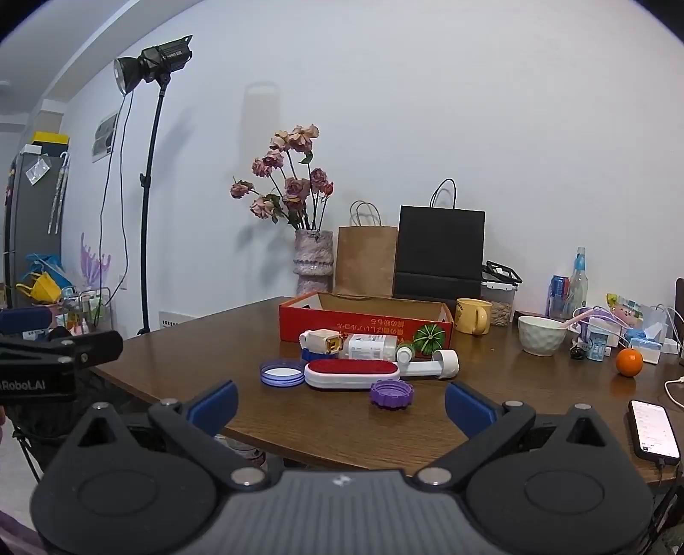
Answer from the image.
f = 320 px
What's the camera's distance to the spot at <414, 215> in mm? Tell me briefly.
Looks like 874mm.
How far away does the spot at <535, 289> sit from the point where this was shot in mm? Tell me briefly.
About 875mm from the camera.
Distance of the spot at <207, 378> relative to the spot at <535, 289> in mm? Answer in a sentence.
That's roughly 934mm.
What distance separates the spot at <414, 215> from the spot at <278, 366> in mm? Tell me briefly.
~622mm
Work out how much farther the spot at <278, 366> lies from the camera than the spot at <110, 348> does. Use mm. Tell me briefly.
About 310mm.
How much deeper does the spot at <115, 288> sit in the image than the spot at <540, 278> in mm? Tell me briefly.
Estimated 735mm.
